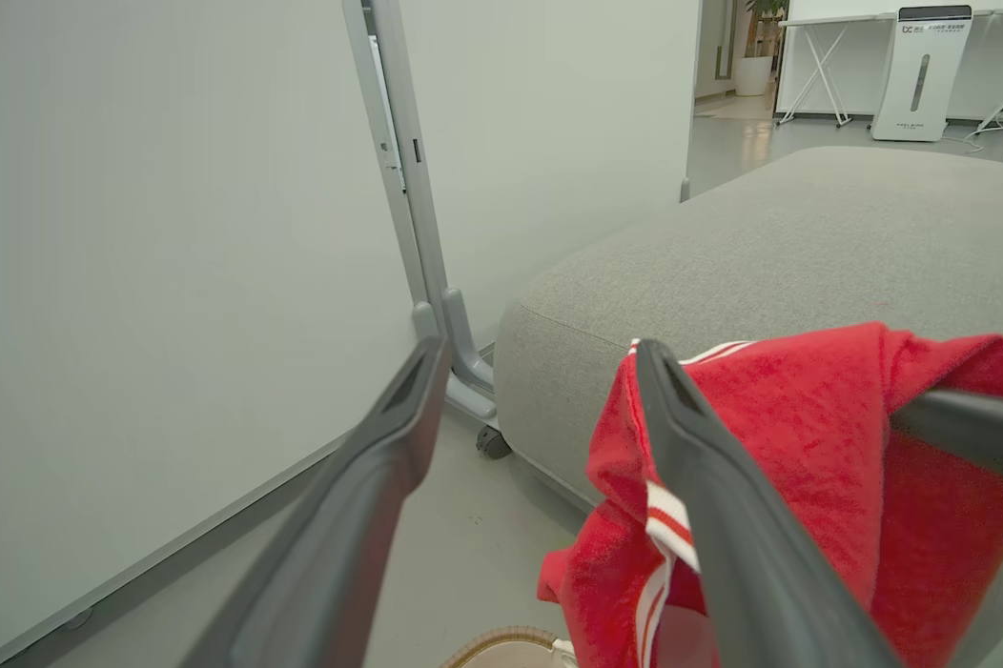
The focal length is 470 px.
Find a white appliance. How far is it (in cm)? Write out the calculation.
Pixel: (932, 27)
Edges: (888, 64), (954, 80)
Size in the image = sqrt((954 - 888)^2 + (80 - 64)^2) = 68 px
Actual size ≈ 36.9 cm
Distance from the camera = focal length * actual size / size in the image = 470 * 36.9 / 68 = 255.0 cm
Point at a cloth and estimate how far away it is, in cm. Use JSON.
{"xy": [911, 517], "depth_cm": 13.9}
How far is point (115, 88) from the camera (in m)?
0.45
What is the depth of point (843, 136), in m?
3.04
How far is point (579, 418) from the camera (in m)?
0.51
